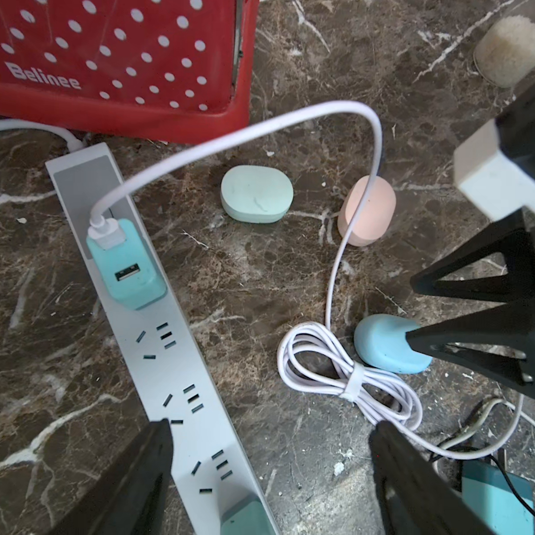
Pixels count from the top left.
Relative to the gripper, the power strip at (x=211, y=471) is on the left.
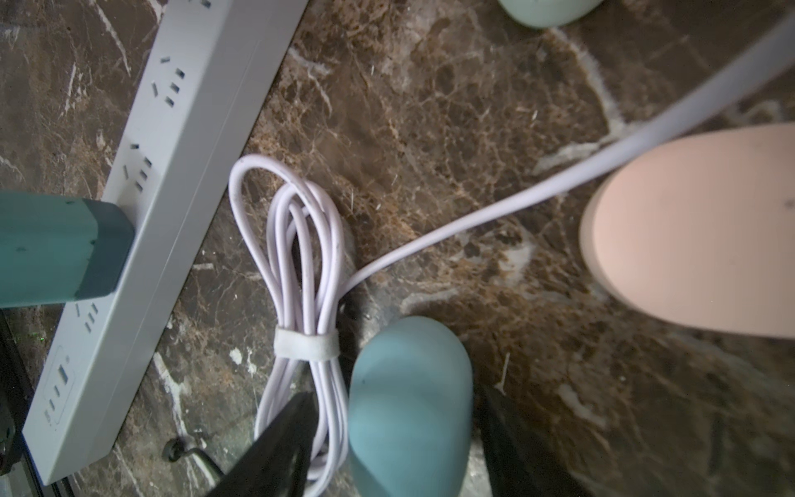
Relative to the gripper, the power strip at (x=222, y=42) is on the left.
